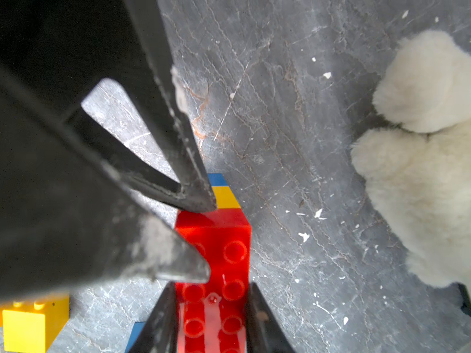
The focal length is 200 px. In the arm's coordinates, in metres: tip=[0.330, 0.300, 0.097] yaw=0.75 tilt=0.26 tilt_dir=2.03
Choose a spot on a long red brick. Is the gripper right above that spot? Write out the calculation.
Long red brick: at (215, 246)
Going straight down, the gripper lands at: (216, 291)
Gap right in the image ≈ -0.002 m
Gap up in the image ≈ 0.029 m
Image right, in the arm's axes = (cos(yaw), sin(yaw)) = (cos(0.75), sin(0.75)) = (0.732, 0.682)
Image up, in the arm's axes = (-sin(yaw), cos(yaw)) = (-0.682, 0.732)
Move = gap right × image right + gap up × image up = -0.002 × (0.732, 0.682) + 0.029 × (-0.682, 0.732) = (-0.021, 0.020) m
Goal = tip + move = (0.330, 0.300) + (-0.021, 0.020) = (0.309, 0.320) m
Distance to move = √((-0.021)² + 0.020²) = 0.029 m
Lined up (within 0.02 m)? 0.029 ≥ 0.02, so no
